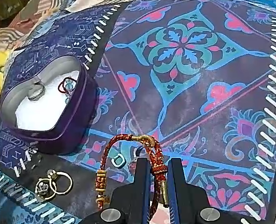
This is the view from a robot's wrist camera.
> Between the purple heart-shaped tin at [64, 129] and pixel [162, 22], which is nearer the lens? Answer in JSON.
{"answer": "purple heart-shaped tin at [64, 129]"}
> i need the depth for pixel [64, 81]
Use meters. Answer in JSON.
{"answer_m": 0.244}
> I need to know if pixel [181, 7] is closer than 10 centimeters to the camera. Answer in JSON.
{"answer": false}
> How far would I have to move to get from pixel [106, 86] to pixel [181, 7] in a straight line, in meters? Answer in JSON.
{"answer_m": 0.122}
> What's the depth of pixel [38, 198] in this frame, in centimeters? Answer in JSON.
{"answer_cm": 19.1}
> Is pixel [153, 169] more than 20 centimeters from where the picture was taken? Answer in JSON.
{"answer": false}
